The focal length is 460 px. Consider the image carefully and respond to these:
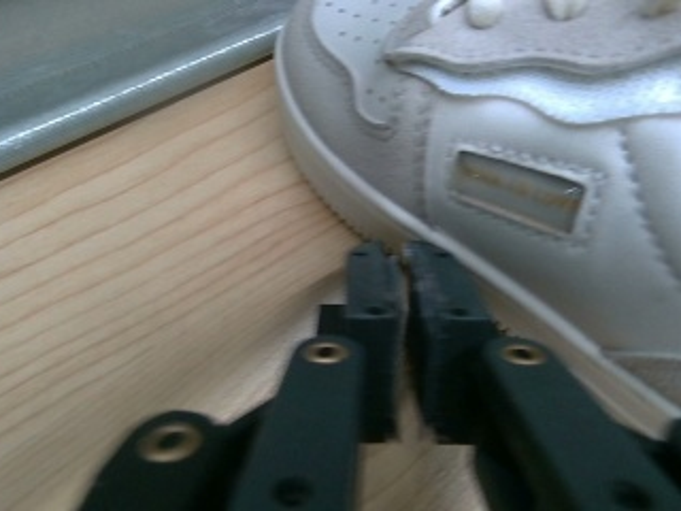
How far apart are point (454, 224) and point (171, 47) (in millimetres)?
122

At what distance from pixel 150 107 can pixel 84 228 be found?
4.6 centimetres

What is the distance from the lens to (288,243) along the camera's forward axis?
124mm

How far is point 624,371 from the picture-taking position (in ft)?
0.245

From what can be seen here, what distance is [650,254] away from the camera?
76mm

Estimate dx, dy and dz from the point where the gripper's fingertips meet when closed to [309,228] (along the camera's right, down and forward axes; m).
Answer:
(-0.021, -0.015, 0.013)

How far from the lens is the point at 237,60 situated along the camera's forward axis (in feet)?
0.508

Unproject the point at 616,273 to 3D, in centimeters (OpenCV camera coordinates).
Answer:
(4.8, 0.3, 8.0)

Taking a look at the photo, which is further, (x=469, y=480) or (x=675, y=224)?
(x=469, y=480)

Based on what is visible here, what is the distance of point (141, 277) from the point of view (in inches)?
4.62

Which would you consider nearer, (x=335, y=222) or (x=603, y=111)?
(x=603, y=111)

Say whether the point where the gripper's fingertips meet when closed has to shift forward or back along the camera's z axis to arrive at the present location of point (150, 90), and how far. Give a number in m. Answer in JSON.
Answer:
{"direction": "forward", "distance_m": 0.030}

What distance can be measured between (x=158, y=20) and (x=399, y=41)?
114 mm

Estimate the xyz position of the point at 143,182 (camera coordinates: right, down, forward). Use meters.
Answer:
(-0.056, -0.021, 0.132)

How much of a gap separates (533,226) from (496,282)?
0.014 metres

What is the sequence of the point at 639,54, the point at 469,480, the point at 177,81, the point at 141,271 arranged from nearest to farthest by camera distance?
the point at 639,54, the point at 469,480, the point at 141,271, the point at 177,81

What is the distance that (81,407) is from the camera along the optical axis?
10.1 cm

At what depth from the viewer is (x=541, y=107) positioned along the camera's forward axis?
0.260 ft

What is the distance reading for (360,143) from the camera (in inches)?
4.21

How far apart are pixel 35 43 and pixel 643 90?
7.10 inches

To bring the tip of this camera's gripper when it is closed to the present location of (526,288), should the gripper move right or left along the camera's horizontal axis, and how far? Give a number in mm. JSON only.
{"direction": "right", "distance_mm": 21}

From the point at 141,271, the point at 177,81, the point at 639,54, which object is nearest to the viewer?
the point at 639,54

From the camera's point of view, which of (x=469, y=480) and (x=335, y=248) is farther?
(x=335, y=248)

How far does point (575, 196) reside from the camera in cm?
7.9

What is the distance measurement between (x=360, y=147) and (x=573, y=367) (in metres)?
0.064

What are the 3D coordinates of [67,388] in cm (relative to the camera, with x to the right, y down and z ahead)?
(-6.1, 2.9, 10.3)

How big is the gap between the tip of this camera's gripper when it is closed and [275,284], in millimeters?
29
